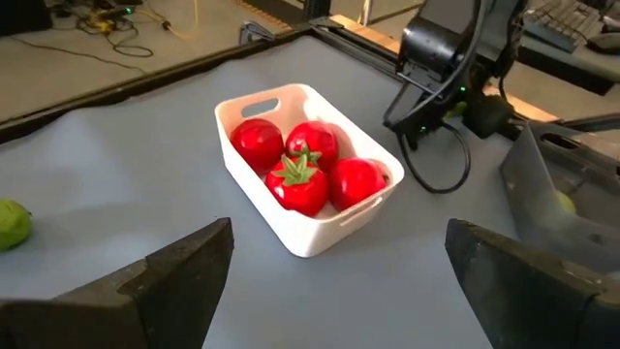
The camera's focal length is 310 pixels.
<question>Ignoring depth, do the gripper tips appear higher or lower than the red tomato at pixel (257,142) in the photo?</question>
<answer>lower</answer>
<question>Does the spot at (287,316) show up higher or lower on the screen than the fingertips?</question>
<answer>lower</answer>
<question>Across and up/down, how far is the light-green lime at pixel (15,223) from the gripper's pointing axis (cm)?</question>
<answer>left: 27.8 cm, down: 7.9 cm</answer>
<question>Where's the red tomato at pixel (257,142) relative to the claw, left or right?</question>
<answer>left</answer>
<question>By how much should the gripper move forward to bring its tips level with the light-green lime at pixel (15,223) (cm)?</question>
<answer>15.2 cm</answer>
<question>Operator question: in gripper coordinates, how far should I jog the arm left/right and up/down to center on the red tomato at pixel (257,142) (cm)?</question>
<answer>left: 7.5 cm, down: 2.9 cm</answer>
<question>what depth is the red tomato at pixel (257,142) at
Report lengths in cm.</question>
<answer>36.0 cm</answer>
